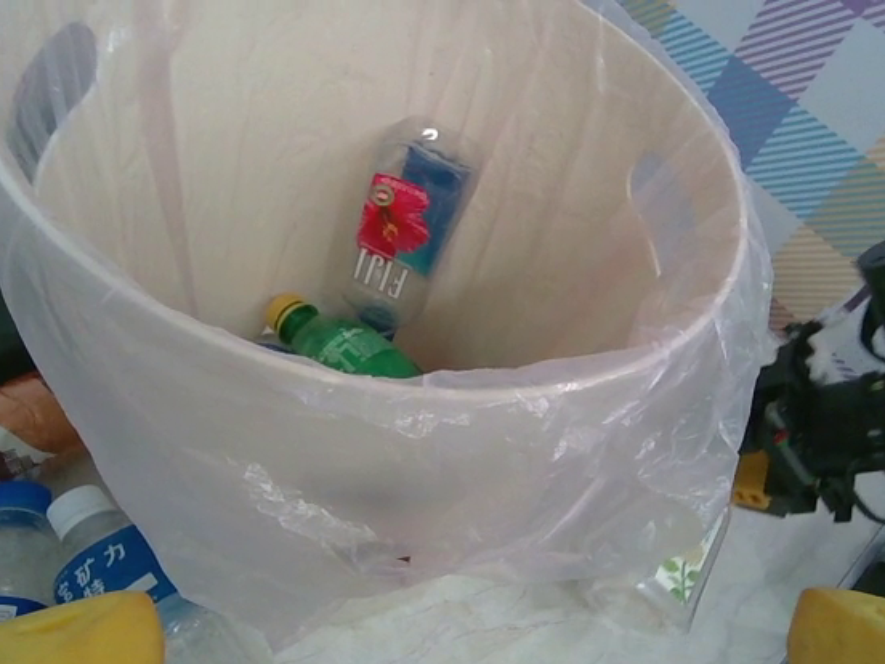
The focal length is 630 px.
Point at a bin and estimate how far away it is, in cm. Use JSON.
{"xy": [169, 151], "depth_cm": 30.4}
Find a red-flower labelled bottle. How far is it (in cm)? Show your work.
Position in the image: (425, 169)
Endpoints: (363, 210), (446, 245)
Size in pixels = √((446 - 363)² + (245 - 210)²) = 90 px
True size ≈ 5.4 cm
Distance = focal length × true size / size in pixels = 630 × 5.4 / 90 = 37.8 cm
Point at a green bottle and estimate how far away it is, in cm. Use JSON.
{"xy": [347, 345], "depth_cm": 38.2}
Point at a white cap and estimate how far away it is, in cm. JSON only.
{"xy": [80, 504], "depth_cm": 34.7}
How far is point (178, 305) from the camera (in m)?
0.375
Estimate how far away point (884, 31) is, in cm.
56.8
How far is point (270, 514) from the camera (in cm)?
15.2
